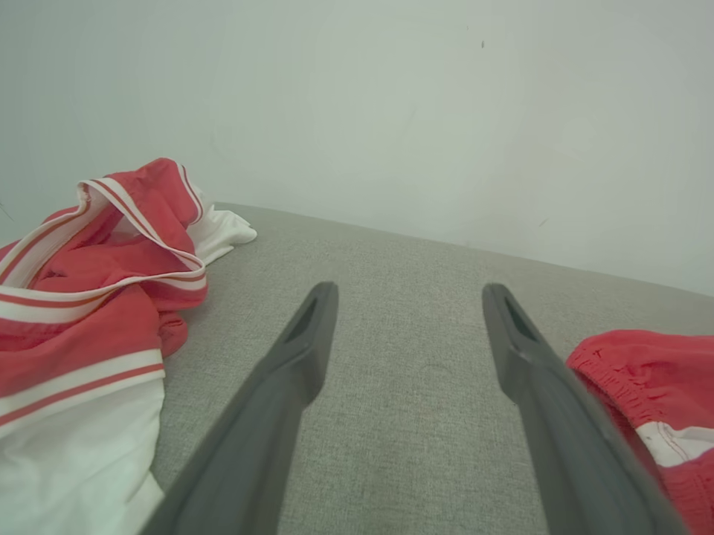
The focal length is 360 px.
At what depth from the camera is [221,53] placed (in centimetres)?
58.9

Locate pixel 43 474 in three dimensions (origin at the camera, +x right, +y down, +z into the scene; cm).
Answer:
(-14.5, 9.6, 16.8)

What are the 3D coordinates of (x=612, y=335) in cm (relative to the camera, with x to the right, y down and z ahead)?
(17.5, 4.7, 22.4)

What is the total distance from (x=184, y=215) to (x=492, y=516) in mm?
313

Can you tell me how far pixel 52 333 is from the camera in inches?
7.62

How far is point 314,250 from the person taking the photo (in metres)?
0.40

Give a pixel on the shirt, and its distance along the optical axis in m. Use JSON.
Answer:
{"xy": [53, 298], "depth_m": 0.192}

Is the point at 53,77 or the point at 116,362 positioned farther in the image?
the point at 53,77

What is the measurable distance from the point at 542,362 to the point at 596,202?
660 mm

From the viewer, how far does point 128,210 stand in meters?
0.27

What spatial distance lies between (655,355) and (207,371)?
0.29 m

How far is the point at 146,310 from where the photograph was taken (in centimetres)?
22.4

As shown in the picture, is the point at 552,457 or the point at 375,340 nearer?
the point at 552,457

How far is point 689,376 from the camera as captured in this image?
19.5 cm

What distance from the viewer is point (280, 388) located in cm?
7.3

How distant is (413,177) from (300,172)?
0.20m

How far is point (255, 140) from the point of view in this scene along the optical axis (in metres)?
0.64

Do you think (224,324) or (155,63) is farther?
(155,63)
